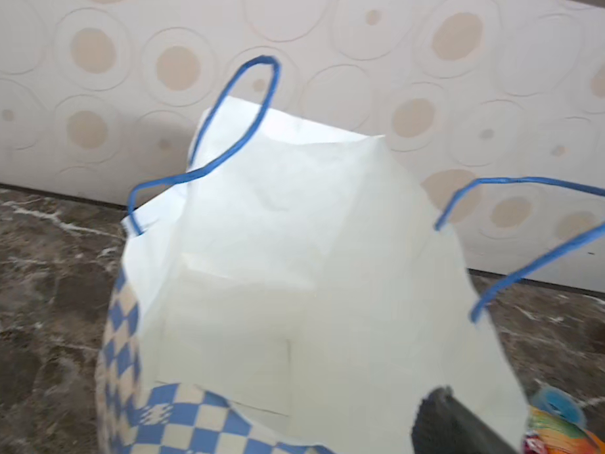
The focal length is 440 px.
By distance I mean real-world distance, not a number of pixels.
Work out how far the point at (146, 41) is from the point at (146, 75). Answer in a sentence.
Answer: It comes to 4.5 centimetres.
Range to the bag near (288, 294)? Tell me briefly.
Answer: Looks like 52.3 centimetres.
Which lies at the greater depth: the point at (101, 69) or the point at (66, 437)? Answer in a sentence.
Answer: The point at (101, 69) is deeper.
